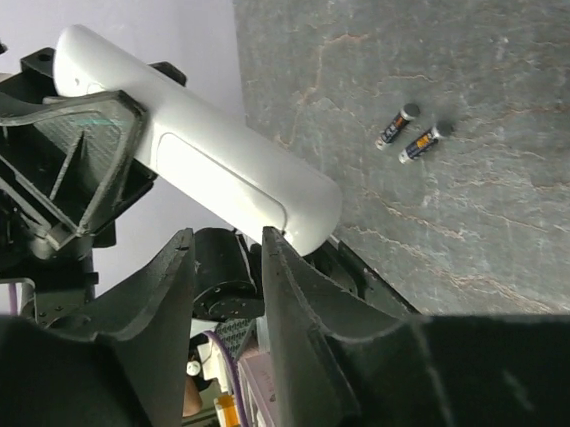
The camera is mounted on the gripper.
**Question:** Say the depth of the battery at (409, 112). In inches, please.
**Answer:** 10.2 in

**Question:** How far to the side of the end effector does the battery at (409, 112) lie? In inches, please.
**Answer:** right by 4.3 in

